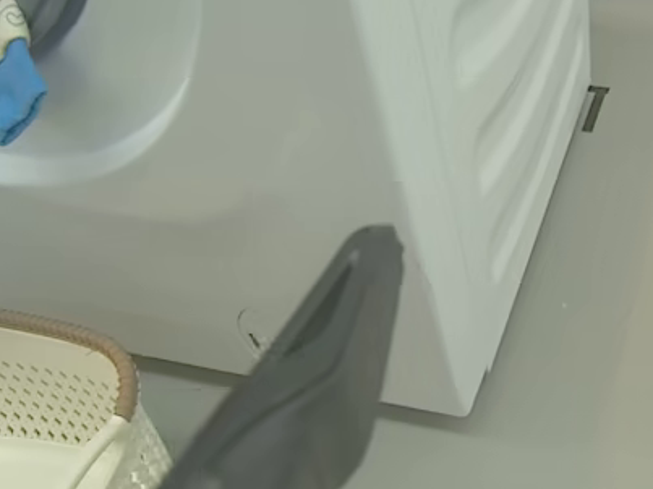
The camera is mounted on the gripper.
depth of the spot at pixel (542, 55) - 635 mm.
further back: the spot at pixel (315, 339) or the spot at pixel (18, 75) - The spot at pixel (18, 75).
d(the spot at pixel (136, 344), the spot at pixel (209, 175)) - 264 mm.
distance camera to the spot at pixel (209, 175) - 496 mm.
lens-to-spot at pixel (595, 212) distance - 741 mm.
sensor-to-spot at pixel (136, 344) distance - 720 mm.
